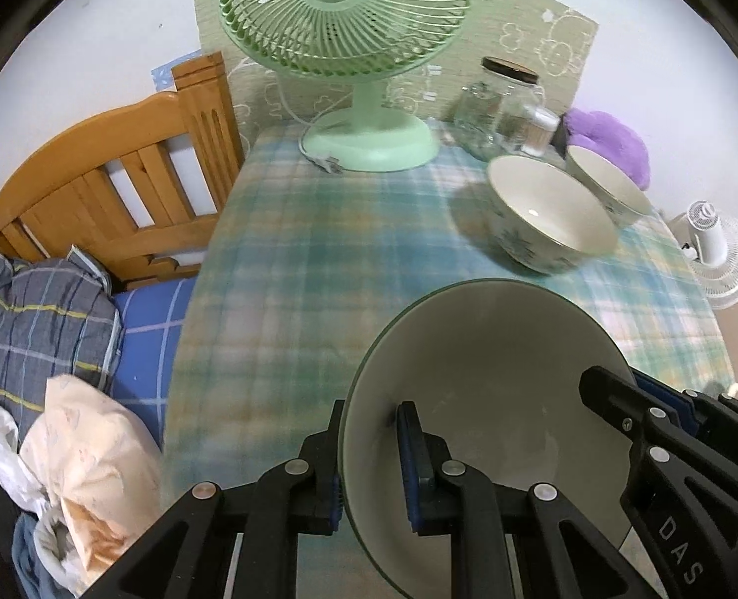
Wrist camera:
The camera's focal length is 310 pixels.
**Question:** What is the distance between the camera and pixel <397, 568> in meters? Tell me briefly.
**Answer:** Depth: 0.065 m.

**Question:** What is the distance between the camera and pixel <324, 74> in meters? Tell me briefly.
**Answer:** That's 0.218 m.

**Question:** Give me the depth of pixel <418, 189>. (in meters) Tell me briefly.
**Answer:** 0.303 m.

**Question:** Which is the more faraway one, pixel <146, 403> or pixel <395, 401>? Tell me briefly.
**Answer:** My answer is pixel <146, 403>.

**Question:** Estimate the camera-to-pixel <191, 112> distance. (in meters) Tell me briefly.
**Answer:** It's about 0.336 m away.

